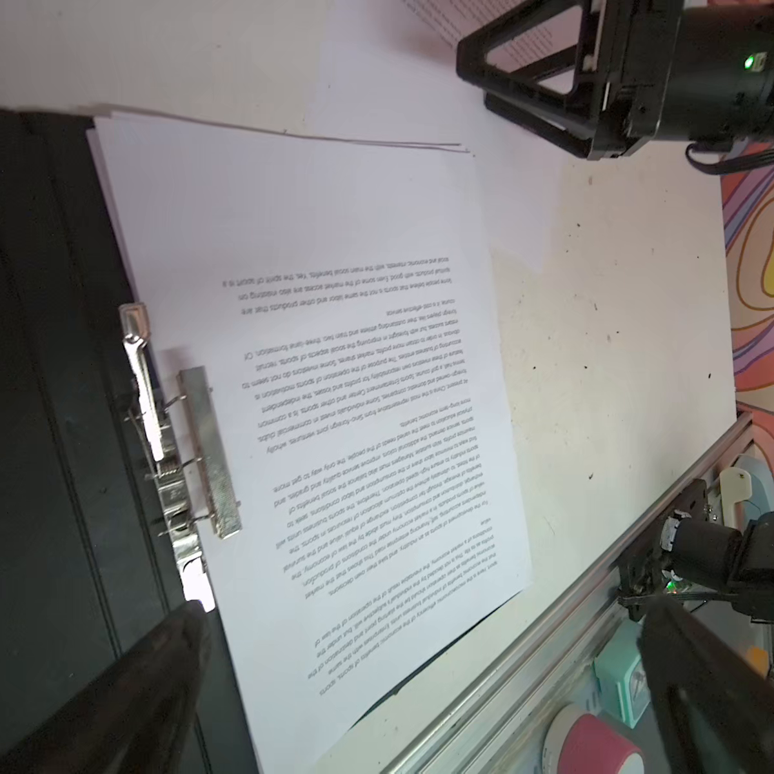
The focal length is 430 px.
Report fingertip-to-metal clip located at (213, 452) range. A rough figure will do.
That's about 13 cm.
